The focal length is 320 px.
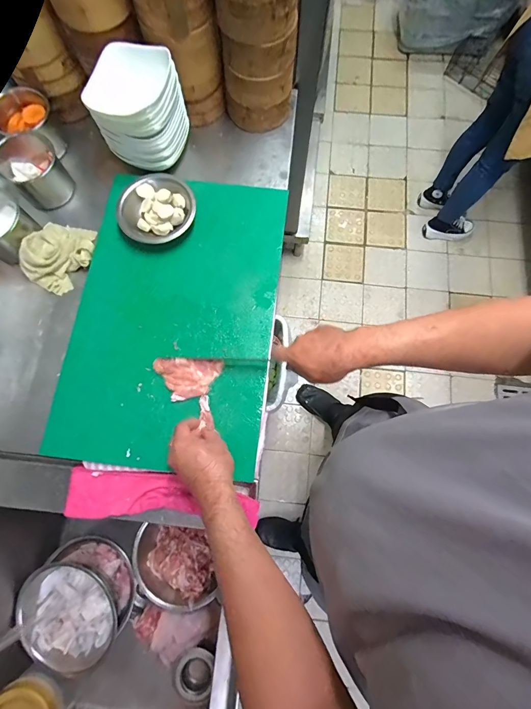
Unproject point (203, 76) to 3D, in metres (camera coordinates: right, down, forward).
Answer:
(-0.125, -0.561, 0.649)

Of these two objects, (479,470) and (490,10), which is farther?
(490,10)

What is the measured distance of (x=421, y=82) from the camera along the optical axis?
1758 mm

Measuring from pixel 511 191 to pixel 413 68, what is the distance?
2.908 feet

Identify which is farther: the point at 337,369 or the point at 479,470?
the point at 337,369

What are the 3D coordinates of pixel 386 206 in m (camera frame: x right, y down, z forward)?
(0.620, -0.756, 1.647)

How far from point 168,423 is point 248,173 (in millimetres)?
570

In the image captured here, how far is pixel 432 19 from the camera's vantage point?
1.618 meters

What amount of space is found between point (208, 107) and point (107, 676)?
130.3 cm

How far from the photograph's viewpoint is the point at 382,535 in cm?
25.8

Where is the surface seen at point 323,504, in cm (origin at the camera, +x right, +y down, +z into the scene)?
(6.6, 17.3, 37.0)

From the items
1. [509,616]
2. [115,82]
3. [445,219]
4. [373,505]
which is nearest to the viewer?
[509,616]

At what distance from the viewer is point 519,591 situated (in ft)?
0.541

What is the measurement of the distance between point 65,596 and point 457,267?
1.895 m

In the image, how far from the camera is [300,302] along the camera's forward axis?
153.9 cm

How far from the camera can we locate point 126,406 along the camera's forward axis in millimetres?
583

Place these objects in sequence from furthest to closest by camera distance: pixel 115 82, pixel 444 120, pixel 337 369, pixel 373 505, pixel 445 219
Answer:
1. pixel 444 120
2. pixel 445 219
3. pixel 115 82
4. pixel 337 369
5. pixel 373 505

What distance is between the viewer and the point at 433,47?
173.3 cm

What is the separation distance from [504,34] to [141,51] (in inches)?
85.10

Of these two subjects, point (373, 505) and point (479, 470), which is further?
point (373, 505)

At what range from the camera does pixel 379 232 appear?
5.295 ft

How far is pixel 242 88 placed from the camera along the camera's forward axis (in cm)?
66.9

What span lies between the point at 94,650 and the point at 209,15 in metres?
1.291
